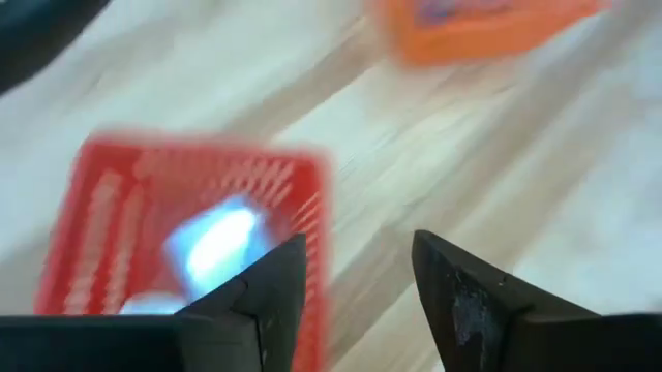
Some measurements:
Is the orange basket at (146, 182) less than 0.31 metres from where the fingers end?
Yep.

